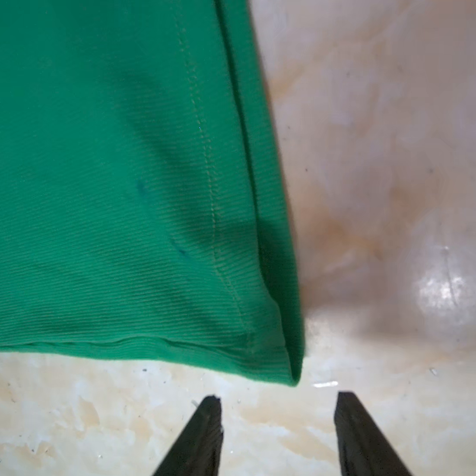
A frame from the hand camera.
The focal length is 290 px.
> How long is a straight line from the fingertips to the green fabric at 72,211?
113 mm
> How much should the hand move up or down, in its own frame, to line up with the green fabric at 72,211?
47 mm up
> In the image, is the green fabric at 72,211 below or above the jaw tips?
above
